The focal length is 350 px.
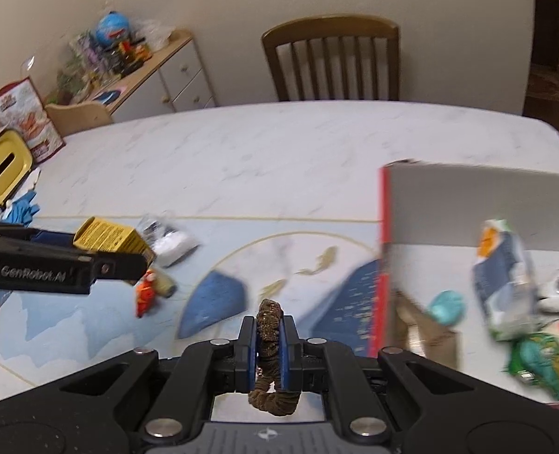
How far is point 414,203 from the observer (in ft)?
1.067

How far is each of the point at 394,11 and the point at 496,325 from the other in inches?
43.30

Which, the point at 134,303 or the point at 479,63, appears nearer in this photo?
the point at 134,303

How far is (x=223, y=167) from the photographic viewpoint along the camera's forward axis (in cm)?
53.3

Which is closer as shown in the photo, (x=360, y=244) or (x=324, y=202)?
(x=360, y=244)

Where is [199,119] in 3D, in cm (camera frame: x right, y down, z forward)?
(-15.9, -21.7, 66.4)

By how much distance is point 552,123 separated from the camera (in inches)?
63.03

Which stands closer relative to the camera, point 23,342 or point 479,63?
point 23,342

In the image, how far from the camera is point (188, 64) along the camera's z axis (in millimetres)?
1139

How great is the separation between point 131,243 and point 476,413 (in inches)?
8.51

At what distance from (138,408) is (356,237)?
346mm

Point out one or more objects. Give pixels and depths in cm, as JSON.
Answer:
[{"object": "brown scrunchie", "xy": [270, 350], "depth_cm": 12.8}]

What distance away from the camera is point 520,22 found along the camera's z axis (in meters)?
0.842

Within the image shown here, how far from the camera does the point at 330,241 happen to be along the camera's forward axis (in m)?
0.395

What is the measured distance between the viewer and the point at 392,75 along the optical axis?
1017mm

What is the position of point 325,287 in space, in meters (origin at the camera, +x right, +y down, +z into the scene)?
(0.048, 0.062, 0.354)

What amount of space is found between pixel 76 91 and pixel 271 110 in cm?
68.9

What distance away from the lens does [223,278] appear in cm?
38.7
